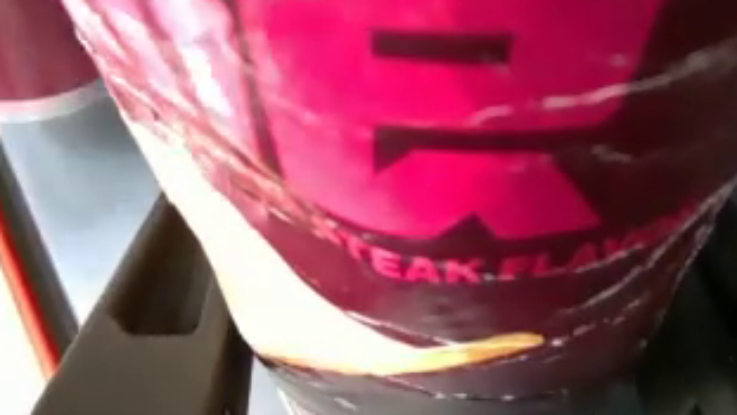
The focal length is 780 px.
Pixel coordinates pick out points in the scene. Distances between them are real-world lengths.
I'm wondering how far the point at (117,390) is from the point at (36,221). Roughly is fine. Roughly 15 centimetres
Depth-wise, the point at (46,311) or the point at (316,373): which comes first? The point at (316,373)
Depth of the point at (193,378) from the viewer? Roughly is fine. Roughly 8 centimetres
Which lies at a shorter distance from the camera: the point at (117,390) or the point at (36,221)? The point at (117,390)
